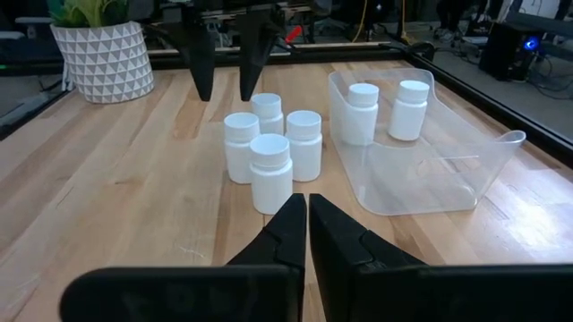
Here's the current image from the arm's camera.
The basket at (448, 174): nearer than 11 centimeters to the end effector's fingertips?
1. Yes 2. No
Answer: 2.
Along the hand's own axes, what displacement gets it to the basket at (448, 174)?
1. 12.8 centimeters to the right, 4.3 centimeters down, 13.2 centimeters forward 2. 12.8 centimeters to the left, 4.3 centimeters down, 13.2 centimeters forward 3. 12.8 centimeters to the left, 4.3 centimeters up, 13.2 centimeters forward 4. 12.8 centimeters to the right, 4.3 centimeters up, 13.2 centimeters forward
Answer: 1.
